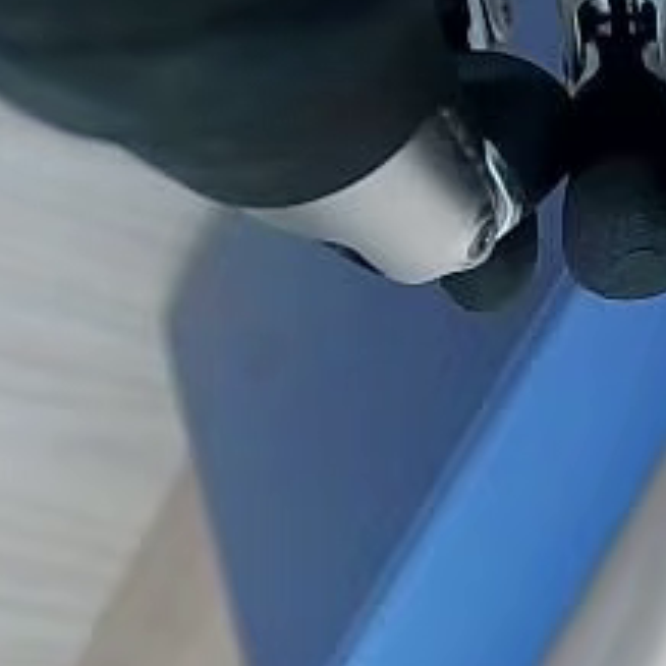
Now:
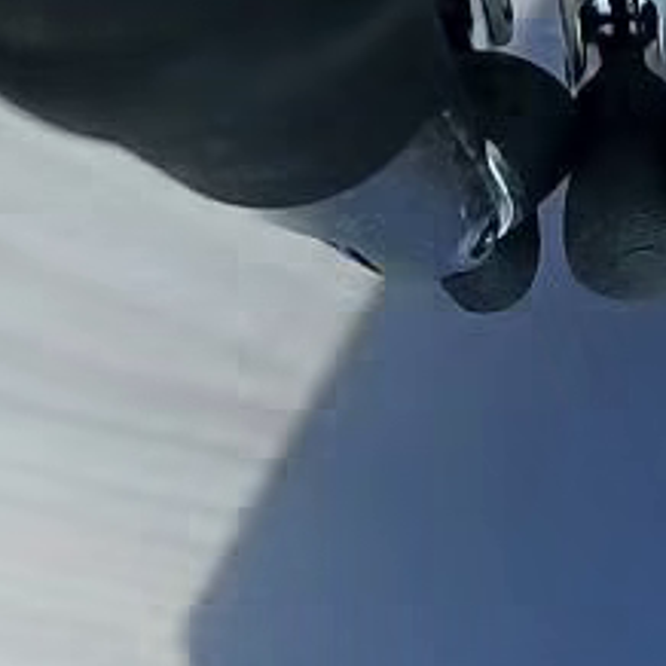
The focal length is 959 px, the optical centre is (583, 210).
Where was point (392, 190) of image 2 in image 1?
on the gripper
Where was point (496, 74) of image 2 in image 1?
on the gripper
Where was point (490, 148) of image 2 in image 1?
on the gripper
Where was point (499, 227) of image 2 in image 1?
on the gripper
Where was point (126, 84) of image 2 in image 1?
on the gripper
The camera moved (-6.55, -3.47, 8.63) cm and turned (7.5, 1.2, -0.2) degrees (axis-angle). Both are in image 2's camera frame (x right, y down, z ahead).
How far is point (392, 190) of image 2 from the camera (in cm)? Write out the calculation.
In image 1: it moves with the camera, so can't triangulate
Depth ≈ 8.6 cm
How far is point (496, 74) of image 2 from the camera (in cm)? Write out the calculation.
In image 1: it moves with the camera, so can't triangulate
Depth ≈ 11.0 cm
